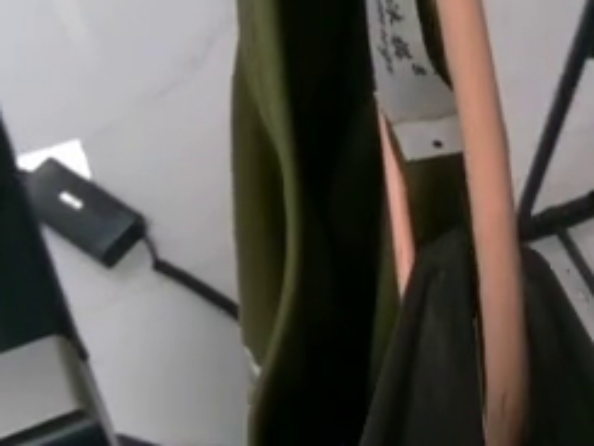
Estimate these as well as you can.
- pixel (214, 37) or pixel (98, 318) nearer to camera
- Pixel (98, 318)
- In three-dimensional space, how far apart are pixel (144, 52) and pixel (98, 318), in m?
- 0.56 metres
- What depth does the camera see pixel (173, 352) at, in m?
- 1.27 metres
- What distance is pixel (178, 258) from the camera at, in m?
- 1.36 metres
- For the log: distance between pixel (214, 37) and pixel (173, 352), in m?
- 0.65 metres
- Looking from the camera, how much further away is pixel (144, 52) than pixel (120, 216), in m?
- 0.23 metres
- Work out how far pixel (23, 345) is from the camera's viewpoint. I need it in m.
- 0.48 metres
